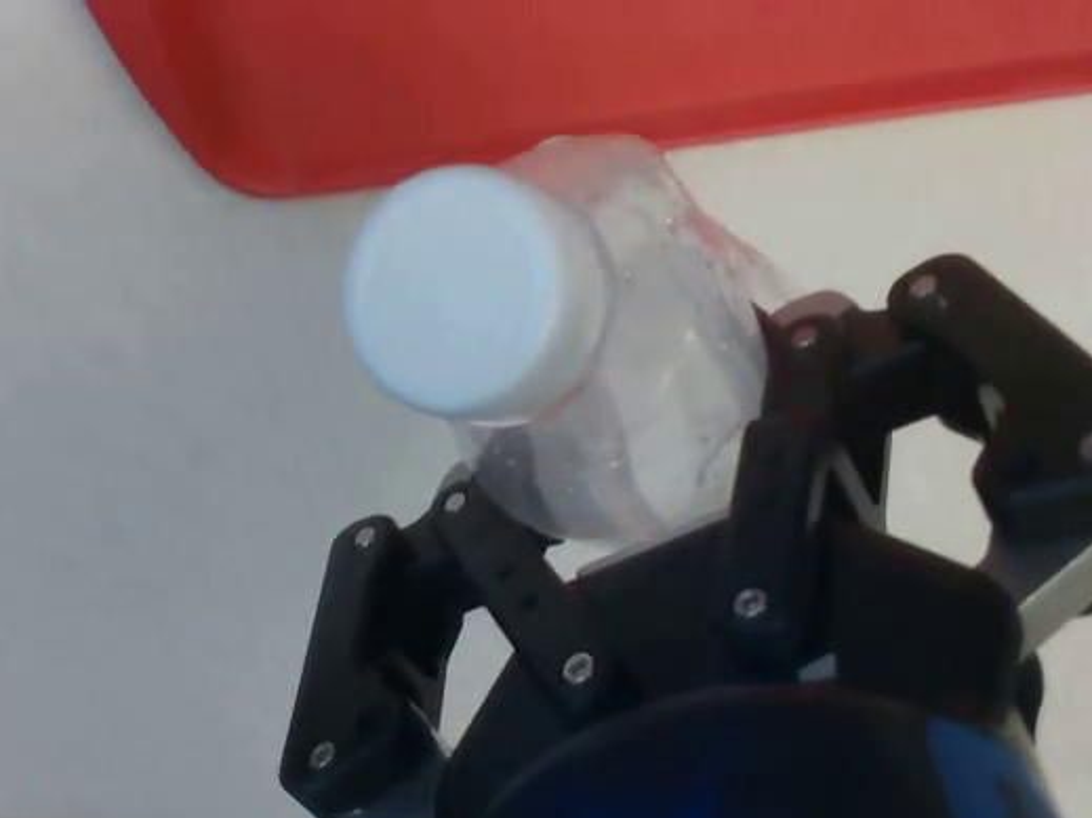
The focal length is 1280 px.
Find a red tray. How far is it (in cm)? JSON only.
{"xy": [293, 95], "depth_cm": 44.2}
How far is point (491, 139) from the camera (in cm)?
45.4
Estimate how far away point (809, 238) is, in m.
0.48
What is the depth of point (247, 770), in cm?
66.9
